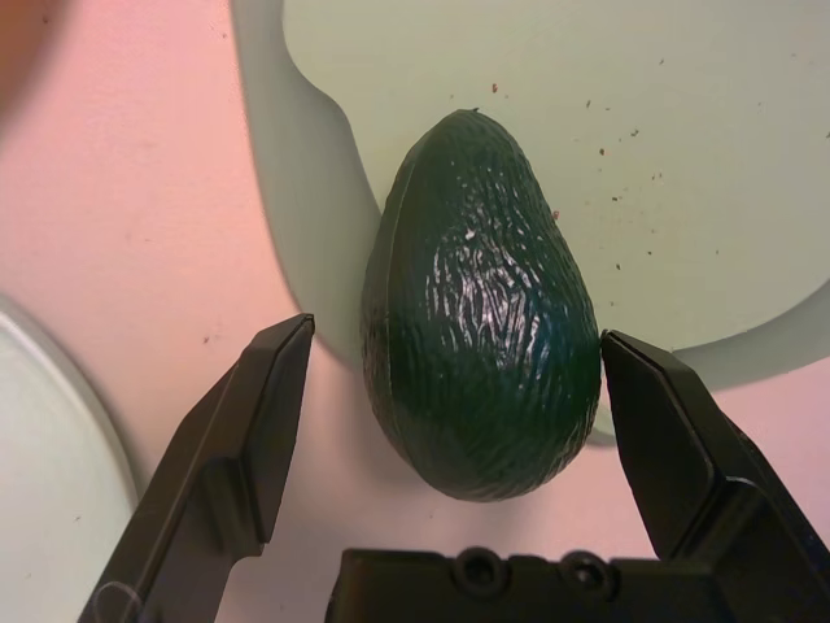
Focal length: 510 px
Operator: Can you estimate how long the avocado seen at (480, 334) is (mm)? Just the number.
Robot: 78
Operator: Looking at the picture, what's the actual width of the avocado seen at (480, 334) (mm)? Just the number.
Robot: 53
Operator: distance from camera to the avocado seen at (480, 334) (mm)? Just the number.
Robot: 104
